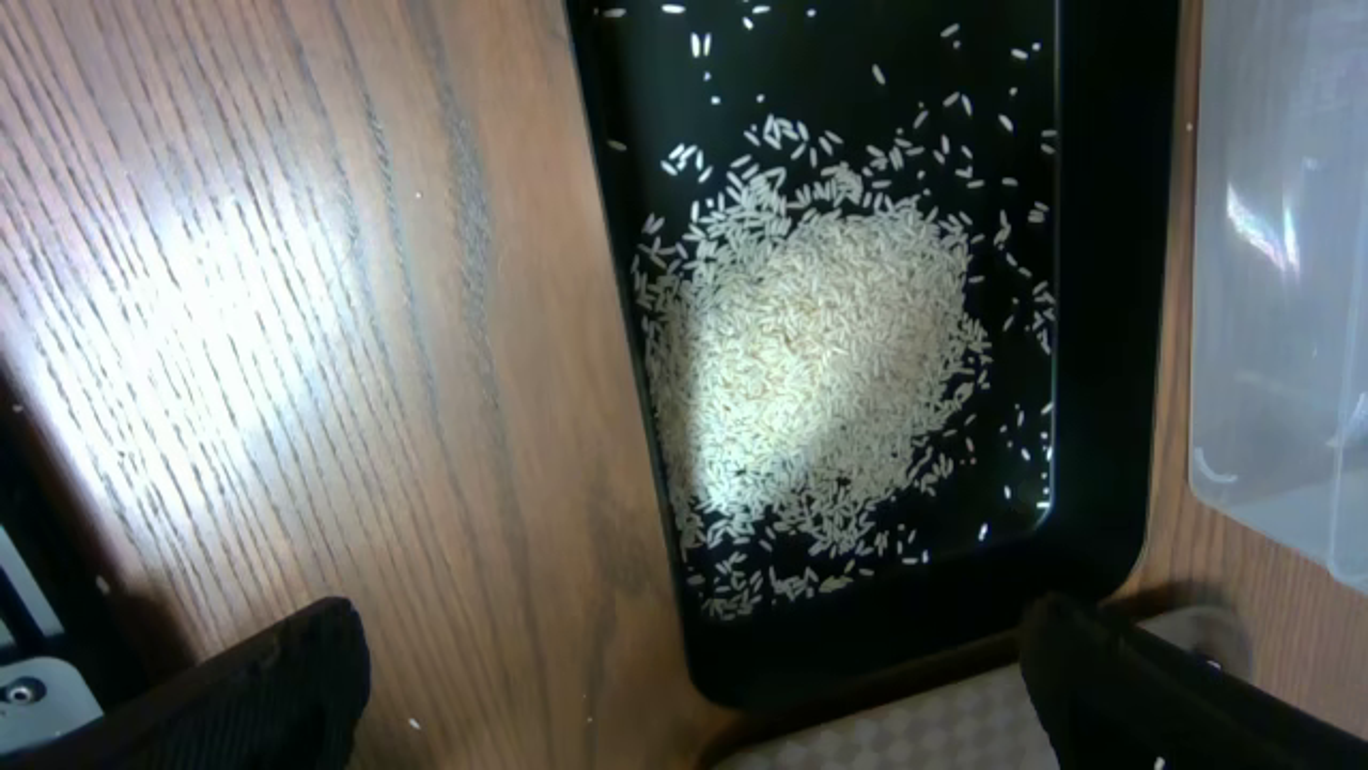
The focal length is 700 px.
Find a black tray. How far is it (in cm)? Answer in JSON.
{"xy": [776, 655], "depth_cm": 28.2}
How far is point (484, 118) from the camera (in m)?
0.214
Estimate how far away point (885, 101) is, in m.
0.238
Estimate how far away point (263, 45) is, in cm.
19.6
